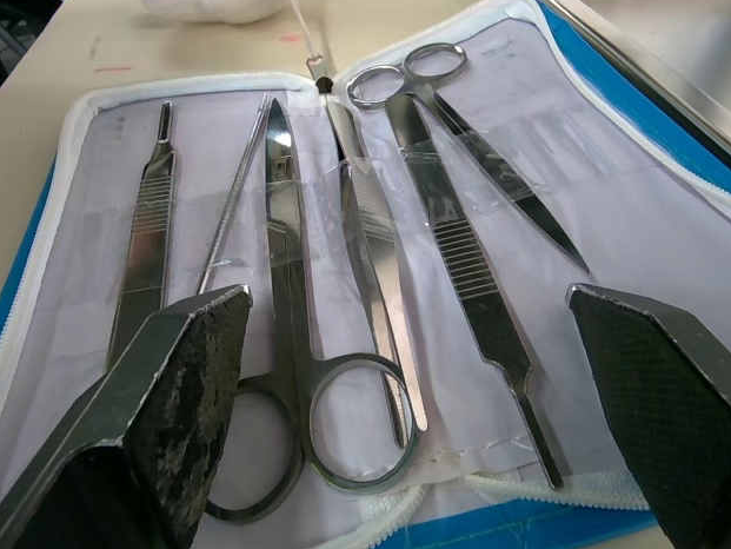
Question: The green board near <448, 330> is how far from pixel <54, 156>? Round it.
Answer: I can't find the green board in this picture.

Question: i need the depth for pixel <416, 39>
Round it.
Answer: 16 cm

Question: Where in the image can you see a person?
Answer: This photo doesn't show any person.

Question: What distance separates pixel <259, 199> from the camera? Round it.
Answer: 12 cm

Question: depth from camera for the flat handle near <148, 231>
Round it.
Answer: 11 cm

